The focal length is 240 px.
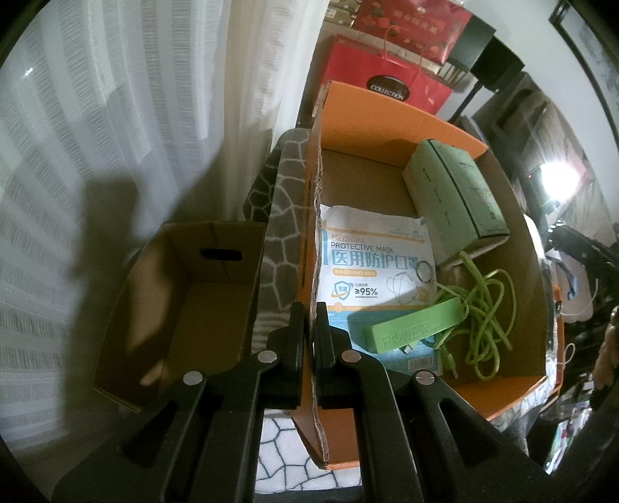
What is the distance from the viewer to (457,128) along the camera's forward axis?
0.224 metres

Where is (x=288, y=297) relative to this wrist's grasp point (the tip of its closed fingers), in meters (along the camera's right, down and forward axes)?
(-0.017, 0.006, 0.068)

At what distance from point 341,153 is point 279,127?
0.102 metres

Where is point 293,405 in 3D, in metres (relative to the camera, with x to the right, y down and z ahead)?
(-0.005, 0.049, 0.063)

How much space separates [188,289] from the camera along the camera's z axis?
0.444 meters

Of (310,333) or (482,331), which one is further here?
(482,331)

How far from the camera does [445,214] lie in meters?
0.211

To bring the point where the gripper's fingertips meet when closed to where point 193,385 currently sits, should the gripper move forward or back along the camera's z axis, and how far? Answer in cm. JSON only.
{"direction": "back", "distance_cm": 7.1}

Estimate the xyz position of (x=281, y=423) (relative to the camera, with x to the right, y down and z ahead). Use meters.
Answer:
(-0.021, 0.140, 0.154)

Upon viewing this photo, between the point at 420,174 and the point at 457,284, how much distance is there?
5.31 inches

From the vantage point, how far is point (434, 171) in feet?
0.708

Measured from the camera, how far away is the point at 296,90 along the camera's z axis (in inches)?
14.57

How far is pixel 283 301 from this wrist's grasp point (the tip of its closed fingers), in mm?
70

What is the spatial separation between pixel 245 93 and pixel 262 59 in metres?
0.050

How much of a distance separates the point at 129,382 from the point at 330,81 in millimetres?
470

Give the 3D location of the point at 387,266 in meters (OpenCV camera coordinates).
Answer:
(0.076, 0.016, 0.221)

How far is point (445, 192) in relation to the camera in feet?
0.678

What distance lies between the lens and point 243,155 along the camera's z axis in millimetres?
314

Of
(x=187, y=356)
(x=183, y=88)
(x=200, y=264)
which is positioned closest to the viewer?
(x=183, y=88)

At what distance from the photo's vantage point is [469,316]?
21.4 centimetres

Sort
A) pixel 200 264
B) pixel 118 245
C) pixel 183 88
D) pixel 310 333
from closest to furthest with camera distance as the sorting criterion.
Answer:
pixel 310 333 < pixel 183 88 < pixel 118 245 < pixel 200 264

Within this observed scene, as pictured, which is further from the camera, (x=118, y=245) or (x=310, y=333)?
(x=118, y=245)

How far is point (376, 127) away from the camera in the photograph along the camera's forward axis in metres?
0.241

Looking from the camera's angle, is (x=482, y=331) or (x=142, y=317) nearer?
(x=482, y=331)

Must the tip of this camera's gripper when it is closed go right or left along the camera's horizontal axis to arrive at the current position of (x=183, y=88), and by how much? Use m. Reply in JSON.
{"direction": "left", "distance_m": 0.127}

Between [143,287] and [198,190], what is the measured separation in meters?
0.179

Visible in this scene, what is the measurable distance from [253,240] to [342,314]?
0.236 m
